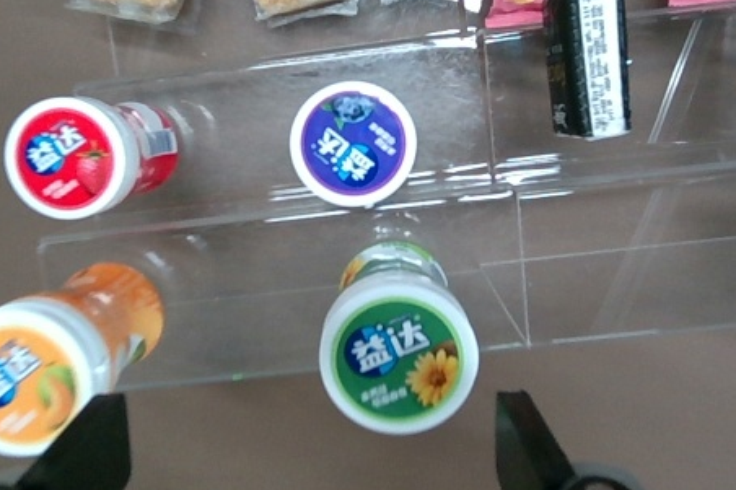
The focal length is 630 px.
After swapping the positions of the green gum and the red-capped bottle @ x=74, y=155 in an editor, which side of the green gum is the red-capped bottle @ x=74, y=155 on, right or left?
right
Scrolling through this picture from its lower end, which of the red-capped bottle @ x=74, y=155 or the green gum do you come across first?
the green gum
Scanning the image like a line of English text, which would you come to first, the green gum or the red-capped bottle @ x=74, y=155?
the red-capped bottle
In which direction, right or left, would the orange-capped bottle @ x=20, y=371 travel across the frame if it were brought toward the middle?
right
